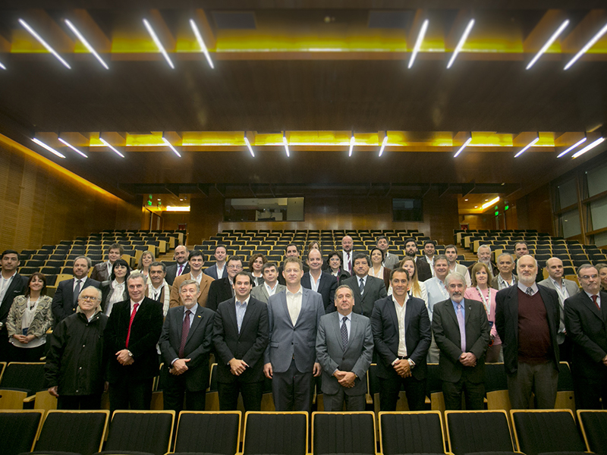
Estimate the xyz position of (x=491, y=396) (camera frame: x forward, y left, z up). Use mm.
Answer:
(2418, -1269, -1146)

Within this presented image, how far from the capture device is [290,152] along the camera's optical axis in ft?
25.9

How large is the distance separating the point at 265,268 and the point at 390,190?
9.03 meters

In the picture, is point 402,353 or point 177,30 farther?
point 177,30

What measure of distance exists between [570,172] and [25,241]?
1381 centimetres

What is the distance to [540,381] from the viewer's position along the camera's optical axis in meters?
2.27

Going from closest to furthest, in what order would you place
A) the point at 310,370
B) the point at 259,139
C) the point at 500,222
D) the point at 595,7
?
the point at 310,370 → the point at 595,7 → the point at 259,139 → the point at 500,222

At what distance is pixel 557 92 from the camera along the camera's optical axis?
5.22 meters

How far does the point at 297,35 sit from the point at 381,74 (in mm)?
1206

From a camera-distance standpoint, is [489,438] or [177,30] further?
[177,30]

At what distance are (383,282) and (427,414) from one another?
1.17 metres

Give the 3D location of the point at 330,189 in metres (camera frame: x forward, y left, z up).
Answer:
(11.78, -0.88, 1.23)

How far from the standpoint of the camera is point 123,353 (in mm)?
2306

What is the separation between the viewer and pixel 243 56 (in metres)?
4.52

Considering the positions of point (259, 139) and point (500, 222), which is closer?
point (259, 139)

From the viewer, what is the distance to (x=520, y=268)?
7.93ft

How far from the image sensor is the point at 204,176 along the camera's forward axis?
9.79 meters

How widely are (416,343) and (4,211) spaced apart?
9.15 metres

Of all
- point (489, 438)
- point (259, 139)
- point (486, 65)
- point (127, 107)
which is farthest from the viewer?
point (259, 139)

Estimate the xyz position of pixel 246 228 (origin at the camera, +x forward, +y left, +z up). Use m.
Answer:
(11.94, 1.88, -0.04)

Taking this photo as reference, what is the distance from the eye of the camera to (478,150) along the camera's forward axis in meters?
7.61

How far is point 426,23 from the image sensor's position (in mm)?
3754

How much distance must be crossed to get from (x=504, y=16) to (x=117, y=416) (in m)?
5.53
